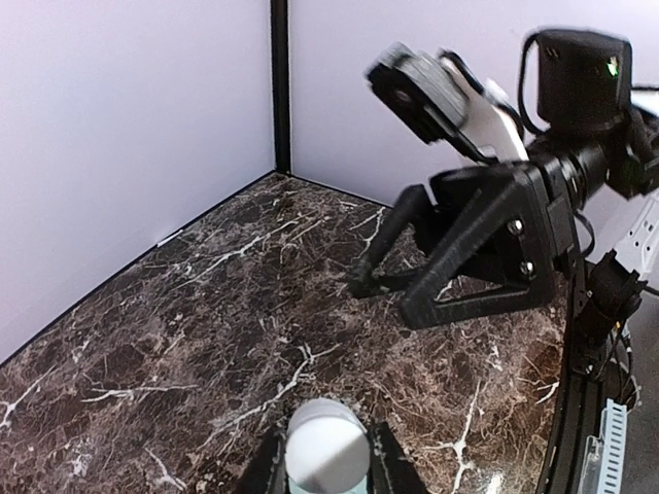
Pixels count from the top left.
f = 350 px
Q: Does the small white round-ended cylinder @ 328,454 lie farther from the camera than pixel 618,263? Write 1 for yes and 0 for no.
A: 0
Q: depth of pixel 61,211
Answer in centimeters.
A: 45.7 cm
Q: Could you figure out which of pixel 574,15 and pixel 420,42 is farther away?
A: pixel 420,42
